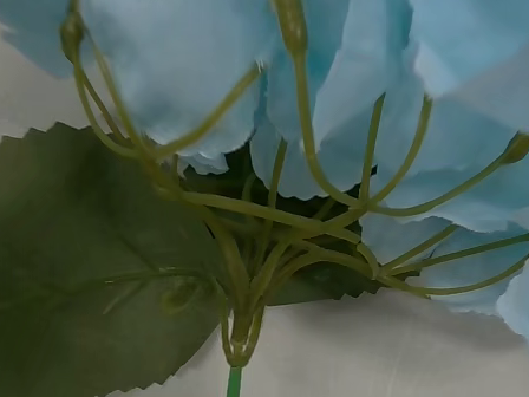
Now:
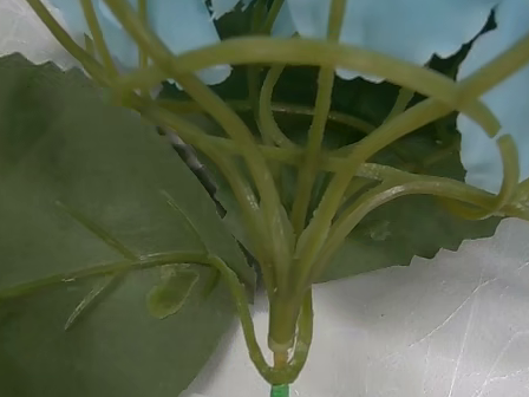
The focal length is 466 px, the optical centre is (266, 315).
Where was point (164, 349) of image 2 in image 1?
[171, 335]
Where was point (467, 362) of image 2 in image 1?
[382, 362]
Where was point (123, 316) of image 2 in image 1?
[144, 309]
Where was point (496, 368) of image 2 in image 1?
[402, 368]
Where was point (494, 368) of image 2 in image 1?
[400, 368]
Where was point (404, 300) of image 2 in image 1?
[341, 316]
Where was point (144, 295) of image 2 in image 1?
[160, 296]
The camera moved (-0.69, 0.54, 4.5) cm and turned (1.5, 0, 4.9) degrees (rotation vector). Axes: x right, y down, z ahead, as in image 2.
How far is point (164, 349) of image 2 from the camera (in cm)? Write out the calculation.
In image 1: (171, 335)
Lens distortion: small
With the camera's turn undone = (171, 335) rotated by (-1.5, 0, -4.9) degrees = (173, 355)
Shift in x = 173 − 164 = 9 px, too small to triangulate
Estimated depth ≈ 11.0 cm
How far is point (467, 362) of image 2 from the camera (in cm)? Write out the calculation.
In image 1: (382, 362)
Lens distortion: small
With the camera's turn undone = (382, 362) rotated by (-1.5, 0, -4.9) degrees = (386, 364)
Shift in x = 386 − 467 = -81 px
Pixels from centre = 386 − 266 = 120 px
Depth = (focal length × move right − pixels from centre × move ahead) ÷ shift = (466 × (-0.69) − 120 × 4.5) ÷ (-81) = (-321.54 − 540) ÷ (-81) = -861.54 ÷ (-81) = 10.6 cm
